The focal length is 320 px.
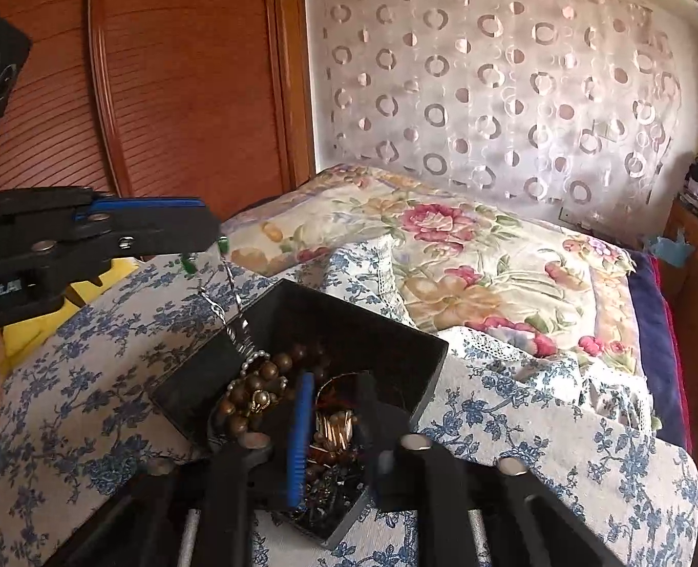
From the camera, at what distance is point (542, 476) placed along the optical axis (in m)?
0.147

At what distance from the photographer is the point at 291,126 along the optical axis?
120.9cm

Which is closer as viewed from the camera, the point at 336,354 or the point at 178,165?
the point at 336,354

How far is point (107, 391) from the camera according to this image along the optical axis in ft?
0.670

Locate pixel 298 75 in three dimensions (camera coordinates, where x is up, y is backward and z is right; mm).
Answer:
(1394, -1756, -317)

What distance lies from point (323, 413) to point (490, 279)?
2.349ft

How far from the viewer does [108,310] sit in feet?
0.962

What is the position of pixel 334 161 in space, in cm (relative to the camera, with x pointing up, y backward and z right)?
(89.9, -220.7, -9.8)

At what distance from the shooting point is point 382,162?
6.670 feet

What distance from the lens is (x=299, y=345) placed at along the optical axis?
22.7 cm

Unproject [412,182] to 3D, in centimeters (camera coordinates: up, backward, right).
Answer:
(44.2, -130.8, 27.7)

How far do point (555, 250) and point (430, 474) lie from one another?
109.2 cm

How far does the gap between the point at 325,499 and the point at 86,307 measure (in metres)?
0.373

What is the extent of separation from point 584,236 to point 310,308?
3.968 feet

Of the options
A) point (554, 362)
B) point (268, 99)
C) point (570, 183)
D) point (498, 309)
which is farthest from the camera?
point (570, 183)

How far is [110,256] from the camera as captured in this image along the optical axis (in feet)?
0.267

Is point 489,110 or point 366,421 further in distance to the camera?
point 489,110

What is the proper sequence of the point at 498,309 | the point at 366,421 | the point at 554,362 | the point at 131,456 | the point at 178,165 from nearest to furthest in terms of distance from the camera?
the point at 366,421 < the point at 131,456 < the point at 554,362 < the point at 498,309 < the point at 178,165

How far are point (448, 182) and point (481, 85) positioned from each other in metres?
0.676

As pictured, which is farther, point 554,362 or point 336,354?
point 554,362

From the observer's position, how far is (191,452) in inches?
6.74

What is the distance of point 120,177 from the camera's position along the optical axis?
0.665 metres

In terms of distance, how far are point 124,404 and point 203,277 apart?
17.1cm
